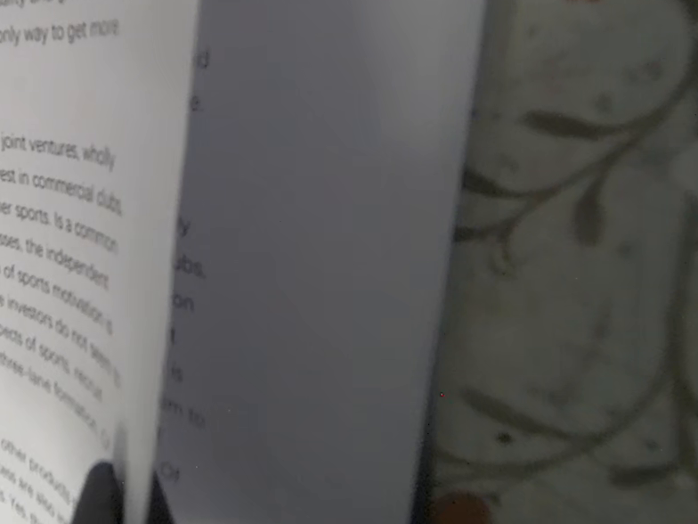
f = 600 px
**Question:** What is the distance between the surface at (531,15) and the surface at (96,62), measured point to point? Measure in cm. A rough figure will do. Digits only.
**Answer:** 6

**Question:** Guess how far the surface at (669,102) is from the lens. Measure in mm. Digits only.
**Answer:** 83

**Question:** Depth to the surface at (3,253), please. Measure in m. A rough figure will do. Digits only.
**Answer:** 0.11

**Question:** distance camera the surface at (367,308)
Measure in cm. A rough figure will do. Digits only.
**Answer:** 10

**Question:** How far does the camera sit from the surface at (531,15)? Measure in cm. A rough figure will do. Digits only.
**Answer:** 8

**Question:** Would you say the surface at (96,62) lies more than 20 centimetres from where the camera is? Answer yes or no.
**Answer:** no

